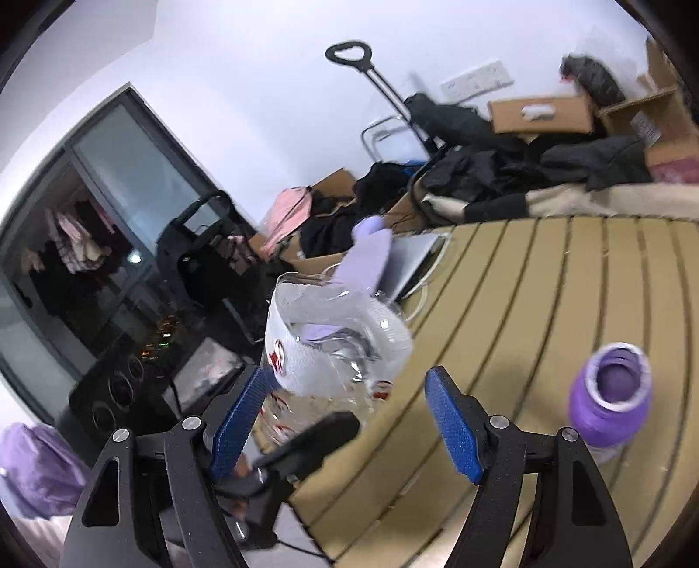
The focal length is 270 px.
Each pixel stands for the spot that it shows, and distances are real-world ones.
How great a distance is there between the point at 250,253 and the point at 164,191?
34.09 inches

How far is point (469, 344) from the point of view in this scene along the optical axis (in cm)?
27.8

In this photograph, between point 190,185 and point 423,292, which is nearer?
point 423,292

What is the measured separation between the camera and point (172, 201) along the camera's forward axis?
4.603 feet

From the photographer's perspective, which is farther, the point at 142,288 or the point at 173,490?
the point at 142,288

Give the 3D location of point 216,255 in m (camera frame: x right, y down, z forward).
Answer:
(-0.532, -0.172, 1.021)

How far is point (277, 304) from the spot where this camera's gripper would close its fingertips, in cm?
6.1

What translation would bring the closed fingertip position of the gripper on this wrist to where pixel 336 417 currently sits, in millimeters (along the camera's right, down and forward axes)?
(-5, 13, -26)

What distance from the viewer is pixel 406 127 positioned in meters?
0.871

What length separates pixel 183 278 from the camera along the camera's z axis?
0.792m

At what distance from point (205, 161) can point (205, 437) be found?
182.5cm

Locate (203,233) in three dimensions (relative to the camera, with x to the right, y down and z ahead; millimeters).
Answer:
(-509, -232, 864)

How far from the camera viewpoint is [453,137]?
0.589 m

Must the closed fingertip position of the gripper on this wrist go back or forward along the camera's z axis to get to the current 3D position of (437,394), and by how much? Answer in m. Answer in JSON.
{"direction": "back", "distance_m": 0.028}

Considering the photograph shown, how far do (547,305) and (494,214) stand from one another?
0.246 meters

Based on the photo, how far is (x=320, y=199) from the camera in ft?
4.858

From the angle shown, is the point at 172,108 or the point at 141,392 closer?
the point at 141,392

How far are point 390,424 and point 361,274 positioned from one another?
0.792 ft

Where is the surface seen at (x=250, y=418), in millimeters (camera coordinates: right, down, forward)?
(-37, 47, 93)

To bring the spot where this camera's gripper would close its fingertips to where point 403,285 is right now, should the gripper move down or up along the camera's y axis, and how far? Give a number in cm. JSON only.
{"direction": "up", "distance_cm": 5.4}

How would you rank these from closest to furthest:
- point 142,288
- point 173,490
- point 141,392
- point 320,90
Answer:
point 173,490, point 141,392, point 320,90, point 142,288

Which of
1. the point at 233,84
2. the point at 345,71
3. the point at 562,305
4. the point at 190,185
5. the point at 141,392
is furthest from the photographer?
the point at 190,185

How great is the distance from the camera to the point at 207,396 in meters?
0.208

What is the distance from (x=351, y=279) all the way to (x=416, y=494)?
33.5 cm

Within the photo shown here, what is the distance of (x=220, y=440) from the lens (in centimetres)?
6.8

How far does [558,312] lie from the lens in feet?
0.712

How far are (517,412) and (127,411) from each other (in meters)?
0.287
